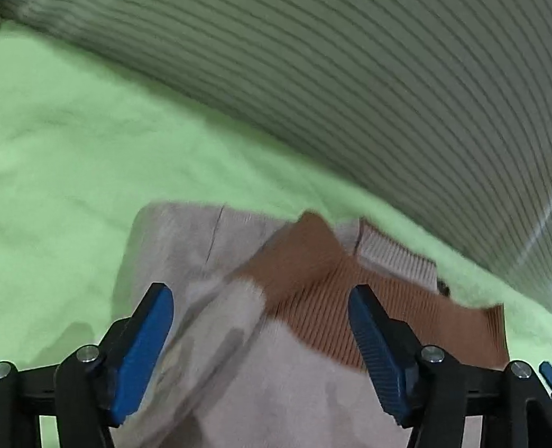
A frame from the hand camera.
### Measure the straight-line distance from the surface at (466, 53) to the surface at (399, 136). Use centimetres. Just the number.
7.6

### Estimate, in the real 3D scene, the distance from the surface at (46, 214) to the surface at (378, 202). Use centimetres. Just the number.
22.8

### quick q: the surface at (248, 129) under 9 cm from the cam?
No.

